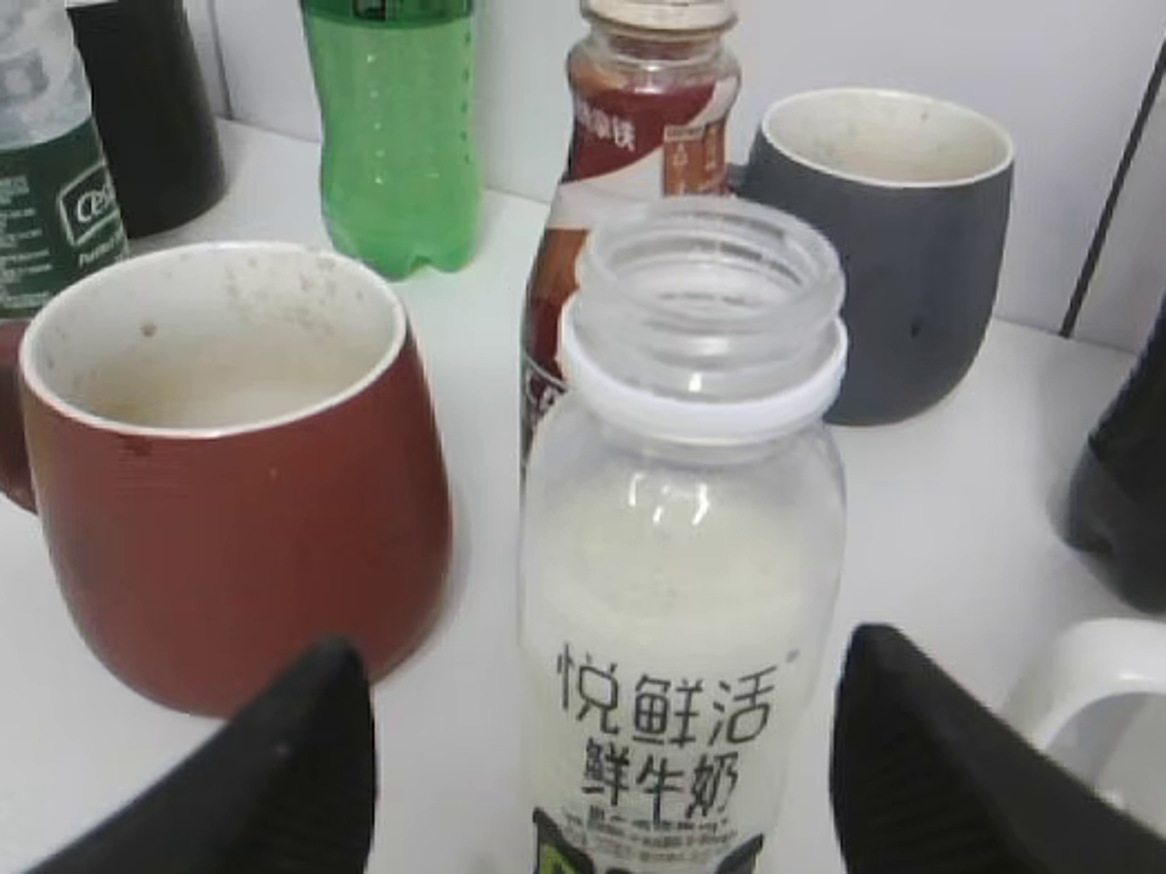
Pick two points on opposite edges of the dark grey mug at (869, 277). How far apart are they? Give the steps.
Actual size ≈ 11.2 cm
Edges: (861, 427), (880, 89)
Size in the image = √((880 - 861)² + (427 - 89)²) = 339 px
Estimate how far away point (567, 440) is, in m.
0.159
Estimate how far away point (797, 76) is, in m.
0.400
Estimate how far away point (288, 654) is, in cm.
23.6
